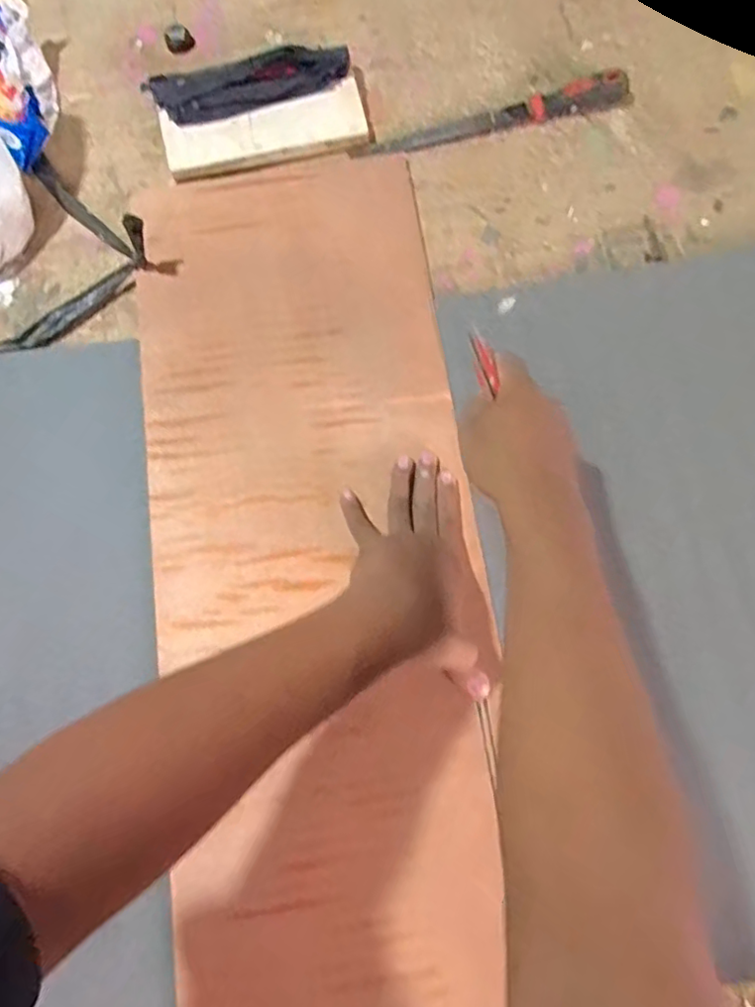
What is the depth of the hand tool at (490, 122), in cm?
61.3
